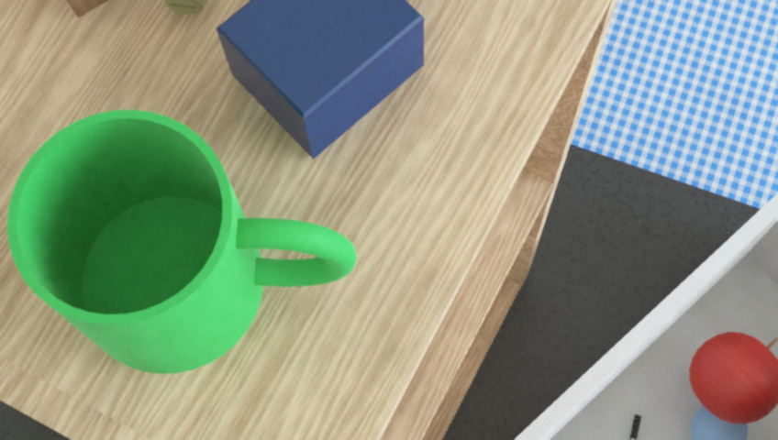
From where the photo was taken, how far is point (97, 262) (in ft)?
1.492

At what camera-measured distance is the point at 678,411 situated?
0.913m

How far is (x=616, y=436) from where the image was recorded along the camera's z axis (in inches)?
35.76

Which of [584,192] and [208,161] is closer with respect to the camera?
[208,161]

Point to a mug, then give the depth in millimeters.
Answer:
[148,238], 457 millimeters

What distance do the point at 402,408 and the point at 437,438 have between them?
0.772 feet

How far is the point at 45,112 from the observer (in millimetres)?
478

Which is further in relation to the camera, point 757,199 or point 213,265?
point 757,199

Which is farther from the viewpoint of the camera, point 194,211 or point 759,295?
point 759,295

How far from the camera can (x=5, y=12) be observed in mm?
492

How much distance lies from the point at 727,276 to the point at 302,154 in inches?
22.08

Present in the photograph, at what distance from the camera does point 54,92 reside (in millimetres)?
480

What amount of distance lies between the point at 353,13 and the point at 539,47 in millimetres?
83

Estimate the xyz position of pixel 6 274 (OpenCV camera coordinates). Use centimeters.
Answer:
(-14.3, 2.0, 45.8)

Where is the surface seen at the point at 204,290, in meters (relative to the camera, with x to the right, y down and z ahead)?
(-0.057, 0.022, 0.377)

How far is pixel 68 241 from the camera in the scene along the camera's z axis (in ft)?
1.418

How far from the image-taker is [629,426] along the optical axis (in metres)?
0.910
